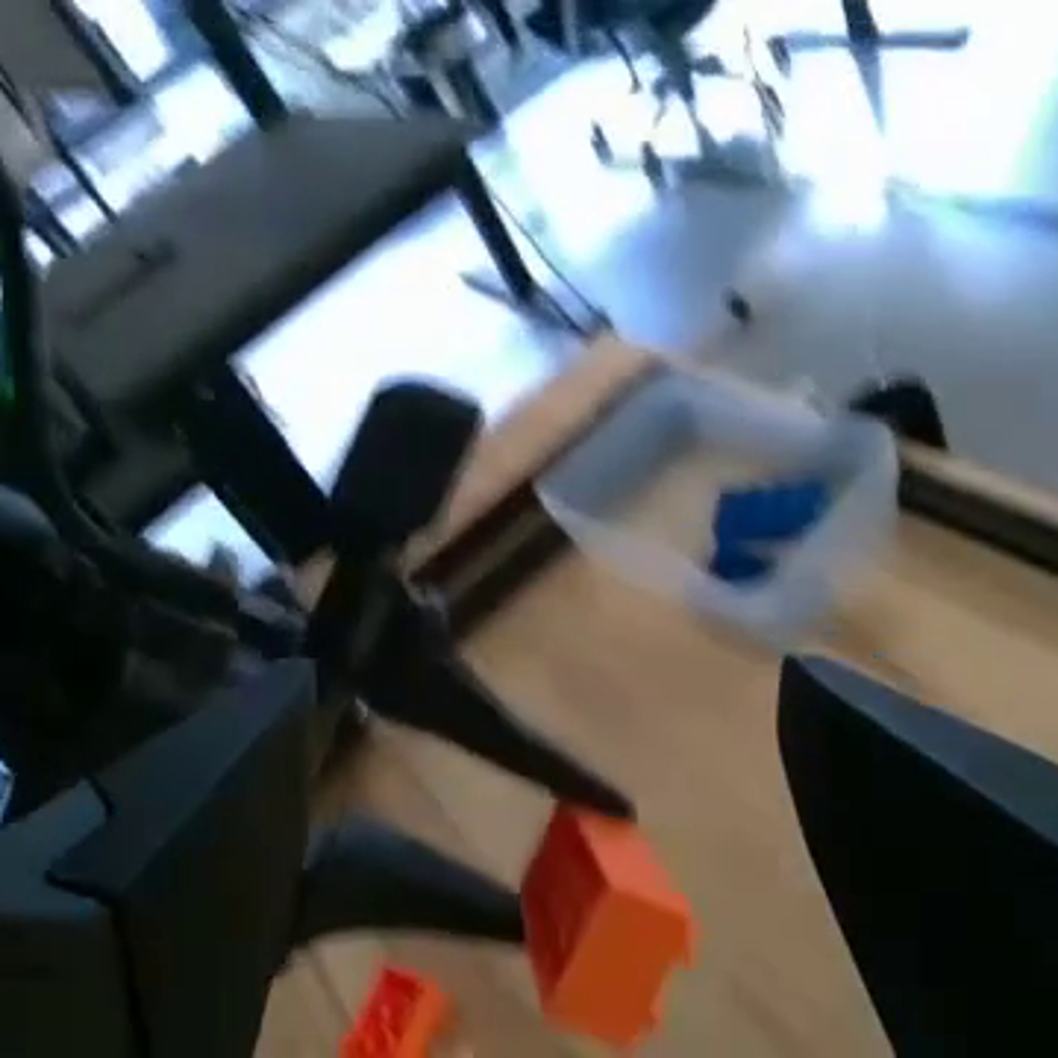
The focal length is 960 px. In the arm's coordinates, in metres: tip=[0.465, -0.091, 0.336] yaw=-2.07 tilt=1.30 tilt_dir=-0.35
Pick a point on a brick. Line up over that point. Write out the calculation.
Brick: pixel (603, 900)
Going straight down, the gripper lands: below the picture
Error right in the picture: about -0.034 m
Error up in the picture: about 0.039 m
Picture right, in the arm's axes = (cos(yaw), sin(yaw)) = (cos(-2.07), sin(-2.07)) = (-0.479, -0.878)
Picture up, in the arm's axes = (-sin(yaw), cos(yaw)) = (0.878, -0.479)
Move = error right * picture right + error up * picture up = -0.034 * (-0.479, -0.878) + 0.039 * (0.878, -0.479) = (0.051, 0.011) m
New position = tip + move = (0.465, -0.091) + (0.051, 0.011) = (0.516, -0.080) m
Distance to move = sqrt(0.051^2 + 0.011^2) = 0.052 m
Lined up before the move (within 0.02 m)? 0.052 >= 0.02, so no
